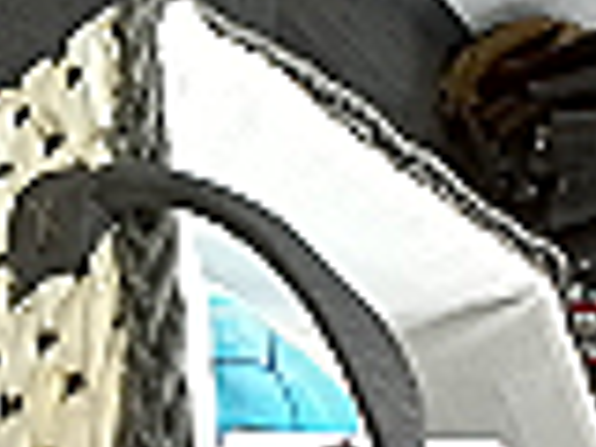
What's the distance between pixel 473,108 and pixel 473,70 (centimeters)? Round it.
Just about 11 centimeters.

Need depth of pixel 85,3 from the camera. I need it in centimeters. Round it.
105 centimeters.

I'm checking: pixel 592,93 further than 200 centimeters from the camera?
nope

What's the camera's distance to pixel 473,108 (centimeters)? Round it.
208 centimeters or so.

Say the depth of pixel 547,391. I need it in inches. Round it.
Roughly 17 inches from the viewpoint.

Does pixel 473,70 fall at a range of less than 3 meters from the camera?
yep

